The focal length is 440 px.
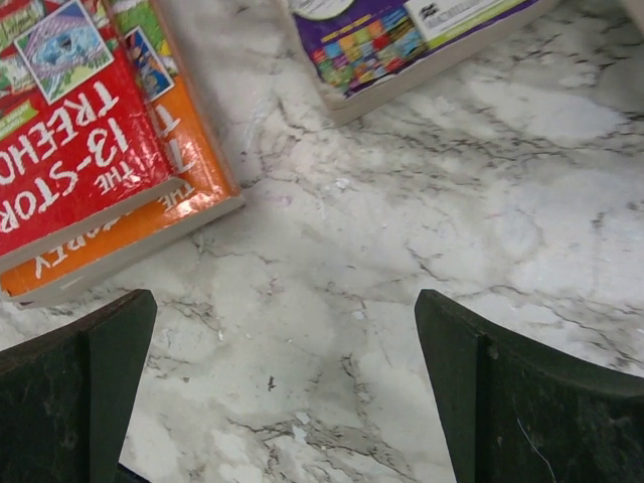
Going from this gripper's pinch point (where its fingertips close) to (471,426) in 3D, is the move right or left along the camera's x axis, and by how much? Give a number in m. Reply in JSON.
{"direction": "right", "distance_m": 0.049}

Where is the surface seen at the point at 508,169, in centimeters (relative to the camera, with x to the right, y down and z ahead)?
(9.8, -3.8, 23.4)

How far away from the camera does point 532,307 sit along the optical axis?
0.231 m

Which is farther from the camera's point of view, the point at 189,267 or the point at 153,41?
the point at 189,267

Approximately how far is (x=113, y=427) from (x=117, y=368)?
0.050ft

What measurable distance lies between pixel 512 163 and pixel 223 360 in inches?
7.70

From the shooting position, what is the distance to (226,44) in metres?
0.258

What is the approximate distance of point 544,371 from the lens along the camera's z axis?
0.258 ft

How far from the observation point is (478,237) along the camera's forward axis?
23.6cm

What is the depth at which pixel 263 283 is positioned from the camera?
253mm

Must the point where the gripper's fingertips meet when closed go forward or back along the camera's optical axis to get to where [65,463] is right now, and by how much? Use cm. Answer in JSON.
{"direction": "back", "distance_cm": 5.9}

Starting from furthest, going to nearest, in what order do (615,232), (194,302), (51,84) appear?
1. (194,302)
2. (615,232)
3. (51,84)

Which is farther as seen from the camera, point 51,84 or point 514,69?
point 514,69

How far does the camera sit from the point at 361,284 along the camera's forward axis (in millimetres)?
245

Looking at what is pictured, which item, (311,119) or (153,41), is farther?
(311,119)

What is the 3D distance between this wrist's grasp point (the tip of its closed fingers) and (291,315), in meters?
0.105

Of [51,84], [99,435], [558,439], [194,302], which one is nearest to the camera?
[558,439]

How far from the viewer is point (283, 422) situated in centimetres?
25.1

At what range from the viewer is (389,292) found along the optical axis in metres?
0.242

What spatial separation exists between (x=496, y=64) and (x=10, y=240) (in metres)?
0.260

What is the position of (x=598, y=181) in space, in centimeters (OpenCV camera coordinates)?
(14.0, -3.1, 22.7)

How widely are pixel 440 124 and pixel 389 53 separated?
47mm

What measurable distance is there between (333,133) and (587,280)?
154 mm

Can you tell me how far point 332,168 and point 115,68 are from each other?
120mm

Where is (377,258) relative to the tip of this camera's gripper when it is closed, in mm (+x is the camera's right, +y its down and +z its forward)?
(44, -10, 95)

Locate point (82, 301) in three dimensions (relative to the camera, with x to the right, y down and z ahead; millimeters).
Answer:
(-154, 38, 271)

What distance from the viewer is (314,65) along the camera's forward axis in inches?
8.52
